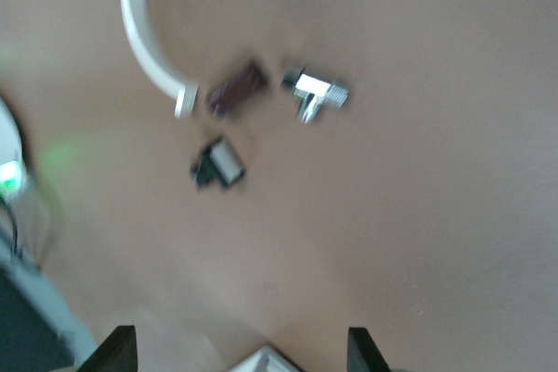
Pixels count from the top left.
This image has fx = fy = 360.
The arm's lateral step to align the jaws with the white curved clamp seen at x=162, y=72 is 9.5 centimeters left.
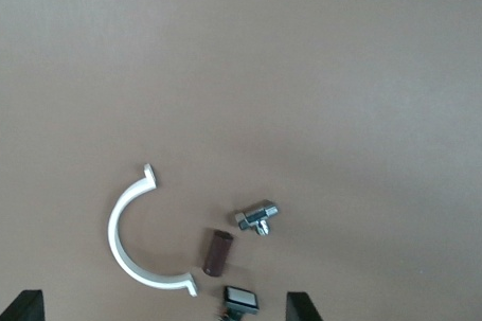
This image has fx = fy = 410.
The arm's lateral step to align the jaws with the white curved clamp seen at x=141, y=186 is 5.8 centimeters left.
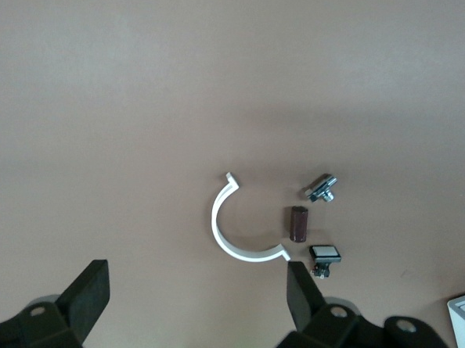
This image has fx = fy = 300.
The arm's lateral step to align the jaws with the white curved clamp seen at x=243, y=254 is 5.8 centimeters right.
